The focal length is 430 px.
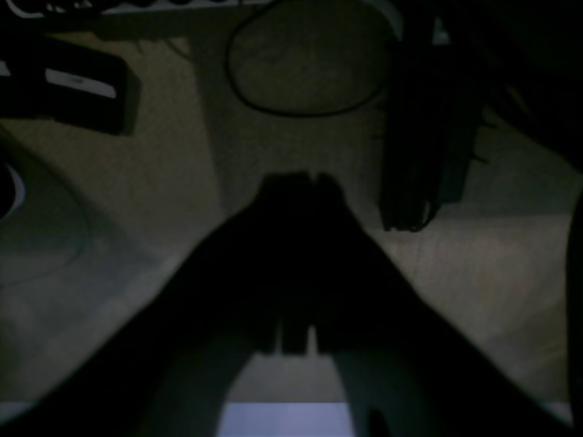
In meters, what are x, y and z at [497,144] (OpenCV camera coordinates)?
(0.345, -0.124, 0.719)

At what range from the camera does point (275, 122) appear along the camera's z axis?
0.680 meters

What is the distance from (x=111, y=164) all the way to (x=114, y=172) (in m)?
0.017

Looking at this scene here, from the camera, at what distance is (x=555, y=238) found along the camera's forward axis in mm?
829

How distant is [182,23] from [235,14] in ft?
0.245

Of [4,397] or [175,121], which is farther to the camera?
[4,397]

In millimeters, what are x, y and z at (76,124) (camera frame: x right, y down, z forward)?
(-322, -141, 640)

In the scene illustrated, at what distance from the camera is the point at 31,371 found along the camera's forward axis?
1115 mm

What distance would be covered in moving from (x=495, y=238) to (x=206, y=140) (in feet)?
1.897

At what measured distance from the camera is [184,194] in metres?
0.771

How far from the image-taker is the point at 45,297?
951 mm

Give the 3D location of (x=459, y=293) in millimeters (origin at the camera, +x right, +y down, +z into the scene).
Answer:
(366, 164, 926)

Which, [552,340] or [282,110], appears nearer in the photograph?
[282,110]

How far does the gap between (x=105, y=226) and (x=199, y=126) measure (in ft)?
0.975

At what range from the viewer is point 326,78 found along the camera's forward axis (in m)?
0.638

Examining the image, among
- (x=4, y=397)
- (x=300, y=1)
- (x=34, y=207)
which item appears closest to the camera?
(x=300, y=1)

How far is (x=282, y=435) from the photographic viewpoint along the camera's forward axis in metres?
1.043

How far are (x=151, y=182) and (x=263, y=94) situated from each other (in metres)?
0.261

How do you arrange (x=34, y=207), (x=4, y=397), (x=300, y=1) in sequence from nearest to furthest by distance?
(x=300, y=1) → (x=34, y=207) → (x=4, y=397)

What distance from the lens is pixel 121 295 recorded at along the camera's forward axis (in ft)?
3.079

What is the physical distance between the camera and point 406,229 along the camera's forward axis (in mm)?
712

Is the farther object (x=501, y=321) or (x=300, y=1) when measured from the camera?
(x=501, y=321)

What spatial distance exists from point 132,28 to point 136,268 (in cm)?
48.0
